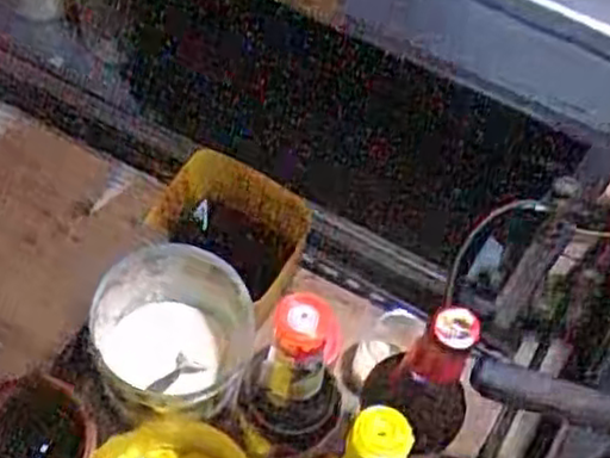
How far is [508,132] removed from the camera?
3.647 ft

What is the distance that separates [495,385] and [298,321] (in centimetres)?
16.2

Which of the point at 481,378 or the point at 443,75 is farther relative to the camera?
the point at 443,75

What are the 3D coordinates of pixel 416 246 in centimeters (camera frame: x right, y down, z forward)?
(18.1, 2.9, 140.4)

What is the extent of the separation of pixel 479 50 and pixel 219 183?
401 mm

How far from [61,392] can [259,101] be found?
73.5 cm

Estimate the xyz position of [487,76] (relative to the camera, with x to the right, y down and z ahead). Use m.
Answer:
(0.219, -0.183, 1.051)

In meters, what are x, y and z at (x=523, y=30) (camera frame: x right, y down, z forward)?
(0.245, -0.223, 0.988)

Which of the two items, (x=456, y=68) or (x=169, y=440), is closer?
(x=169, y=440)

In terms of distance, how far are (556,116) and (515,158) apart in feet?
0.32

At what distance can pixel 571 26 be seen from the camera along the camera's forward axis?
95.4 centimetres

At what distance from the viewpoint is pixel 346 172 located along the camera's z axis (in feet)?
4.45

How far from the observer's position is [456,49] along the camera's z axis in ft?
3.37

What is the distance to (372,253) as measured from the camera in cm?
145.5

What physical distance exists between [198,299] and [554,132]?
568 millimetres

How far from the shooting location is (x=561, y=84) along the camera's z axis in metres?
1.02

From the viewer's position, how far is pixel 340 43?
3.594ft

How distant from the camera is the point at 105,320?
0.67 meters

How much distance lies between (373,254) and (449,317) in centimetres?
98.0

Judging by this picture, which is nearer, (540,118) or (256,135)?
(540,118)

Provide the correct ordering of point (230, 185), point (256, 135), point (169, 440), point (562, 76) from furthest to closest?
point (256, 135) > point (562, 76) > point (230, 185) > point (169, 440)

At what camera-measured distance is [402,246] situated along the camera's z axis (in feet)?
4.65

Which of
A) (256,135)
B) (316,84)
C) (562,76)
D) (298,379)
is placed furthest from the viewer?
(256,135)
